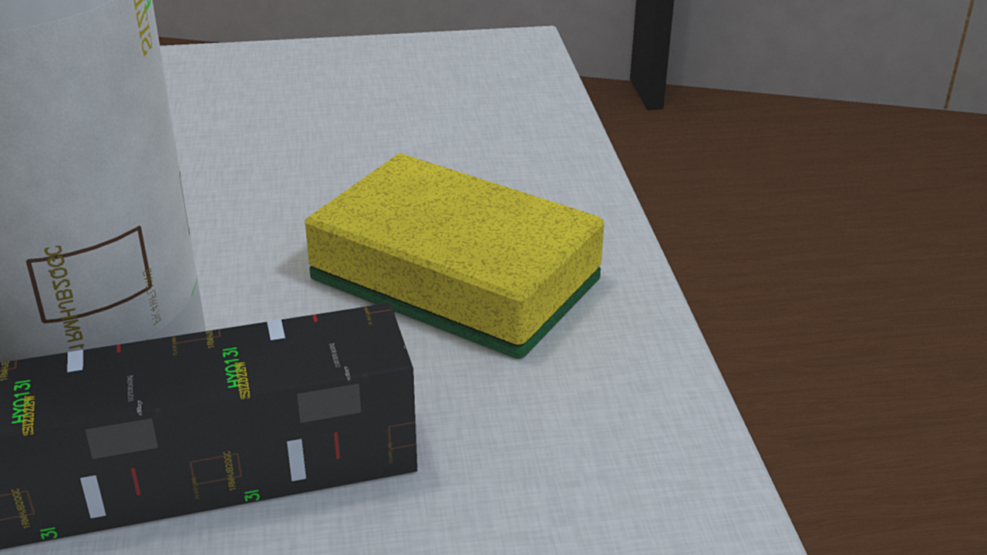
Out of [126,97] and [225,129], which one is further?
[225,129]

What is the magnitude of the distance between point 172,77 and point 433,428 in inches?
12.80

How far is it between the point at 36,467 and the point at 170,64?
1.182ft

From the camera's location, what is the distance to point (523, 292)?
43.9 centimetres

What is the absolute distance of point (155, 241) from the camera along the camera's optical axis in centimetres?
38.7

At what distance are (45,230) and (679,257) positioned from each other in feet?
5.841

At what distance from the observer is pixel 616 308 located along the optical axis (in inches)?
18.97

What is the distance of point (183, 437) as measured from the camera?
0.368m

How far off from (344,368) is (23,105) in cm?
12.2

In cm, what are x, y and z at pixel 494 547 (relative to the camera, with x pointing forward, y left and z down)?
(37.6, 0.0, 8.6)

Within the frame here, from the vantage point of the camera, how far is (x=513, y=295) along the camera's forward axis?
17.27 inches

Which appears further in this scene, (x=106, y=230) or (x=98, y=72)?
(x=106, y=230)

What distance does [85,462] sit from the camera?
1.191 feet

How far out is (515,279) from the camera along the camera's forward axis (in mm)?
445

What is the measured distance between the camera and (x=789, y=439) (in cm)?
169.6

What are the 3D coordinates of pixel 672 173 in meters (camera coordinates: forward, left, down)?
(2.319, -0.350, -0.202)

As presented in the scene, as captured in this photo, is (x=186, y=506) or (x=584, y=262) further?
(x=584, y=262)
